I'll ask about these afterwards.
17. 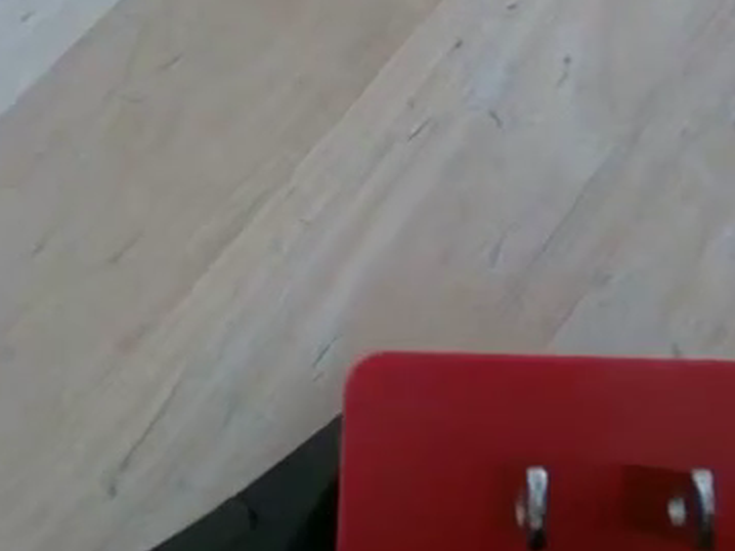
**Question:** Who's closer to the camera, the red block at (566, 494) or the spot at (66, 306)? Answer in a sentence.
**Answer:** Of the two, the red block at (566, 494) and the spot at (66, 306), the one nearest the camera is the red block at (566, 494).

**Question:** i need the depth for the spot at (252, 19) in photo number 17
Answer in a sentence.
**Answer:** The camera's distance to the spot at (252, 19) in photo number 17 comes out to 13.1 cm.

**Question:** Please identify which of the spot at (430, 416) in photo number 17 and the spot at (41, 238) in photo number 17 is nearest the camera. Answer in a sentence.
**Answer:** Of the two, the spot at (430, 416) in photo number 17 and the spot at (41, 238) in photo number 17, the one nearest the camera is the spot at (430, 416) in photo number 17.

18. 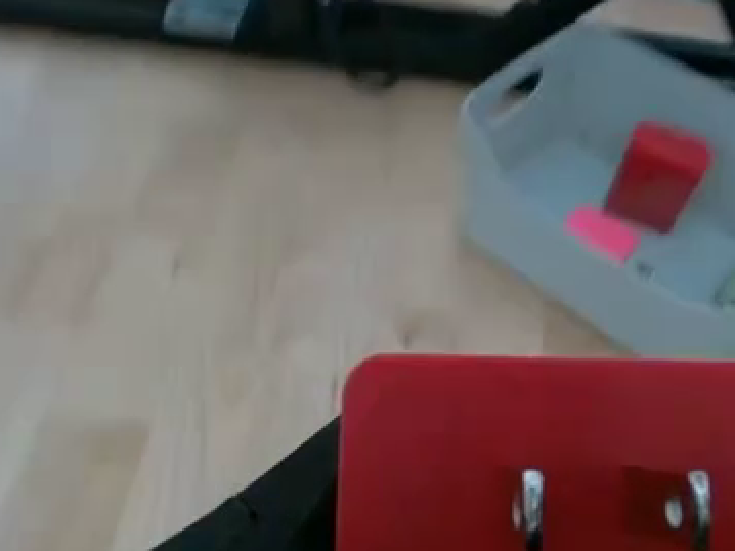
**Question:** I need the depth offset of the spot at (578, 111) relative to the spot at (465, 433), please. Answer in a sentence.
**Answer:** Along the optical axis, the spot at (578, 111) is offset behind the spot at (465, 433) by 35.5 cm.

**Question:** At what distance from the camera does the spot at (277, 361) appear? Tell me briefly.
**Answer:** The camera depth at the spot at (277, 361) is 33.0 cm.

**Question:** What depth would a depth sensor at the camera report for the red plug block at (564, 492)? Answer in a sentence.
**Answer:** The z-distance from the camera to the red plug block at (564, 492) is 6.0 cm.

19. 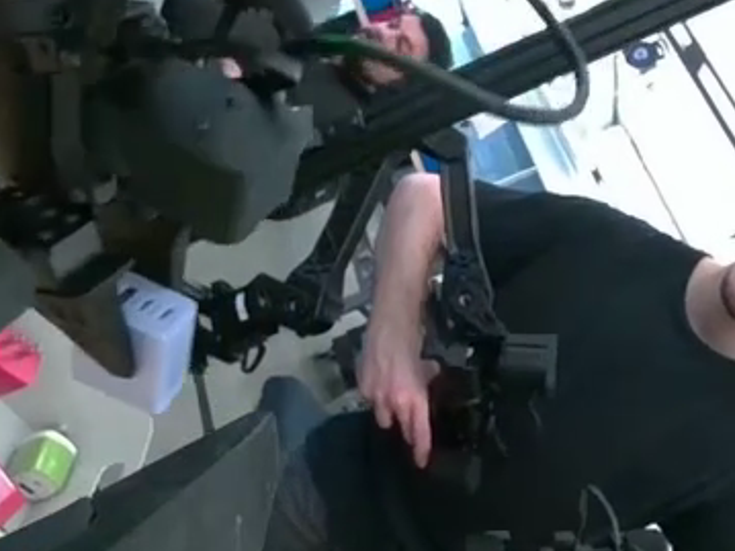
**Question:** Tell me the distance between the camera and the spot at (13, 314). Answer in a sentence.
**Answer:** In this image, the depth of the spot at (13, 314) is roughly 21.1 cm.

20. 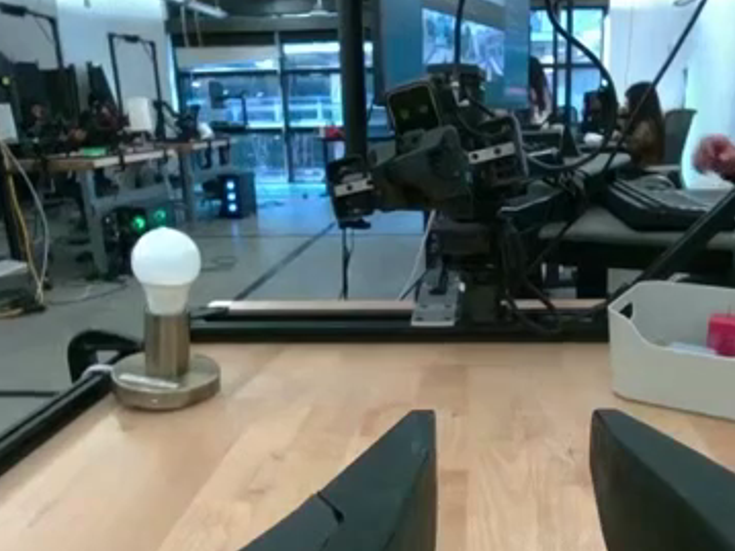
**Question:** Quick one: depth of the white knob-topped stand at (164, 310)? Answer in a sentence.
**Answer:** Along the camera's viewing axis, the white knob-topped stand at (164, 310) is 61.7 cm out.

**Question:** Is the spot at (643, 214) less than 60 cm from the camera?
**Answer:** No

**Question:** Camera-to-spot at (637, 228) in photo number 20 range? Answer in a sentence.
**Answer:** The camera is separated from the spot at (637, 228) in photo number 20 by 99.4 cm.

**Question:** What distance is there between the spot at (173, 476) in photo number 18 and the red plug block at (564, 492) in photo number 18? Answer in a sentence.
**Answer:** Taking depth into account, the spot at (173, 476) in photo number 18 and the red plug block at (564, 492) in photo number 18 are 26.2 cm apart.

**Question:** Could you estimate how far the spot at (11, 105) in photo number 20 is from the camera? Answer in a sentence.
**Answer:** The camera is separated from the spot at (11, 105) in photo number 20 by 454.6 cm.

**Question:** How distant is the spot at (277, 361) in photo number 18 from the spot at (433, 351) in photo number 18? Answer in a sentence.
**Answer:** The 3D distance between the spot at (433, 351) in photo number 18 and the spot at (277, 361) in photo number 18 comes to 7.7 cm.

